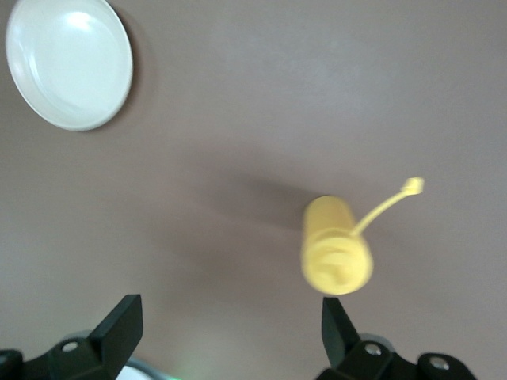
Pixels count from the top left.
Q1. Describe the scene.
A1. A yellow plastic bottle with a strap-like piece sticking out from its top stands on a plain grayish surface, with a white dish at the upper left. Two black gripper fingers reach in from the bottom edge, and part of another pale, rounded object shows beside the left one. The picture is slightly blurry.

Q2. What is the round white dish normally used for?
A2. Holding or serving food

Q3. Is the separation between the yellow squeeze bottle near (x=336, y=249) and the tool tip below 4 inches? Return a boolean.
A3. False

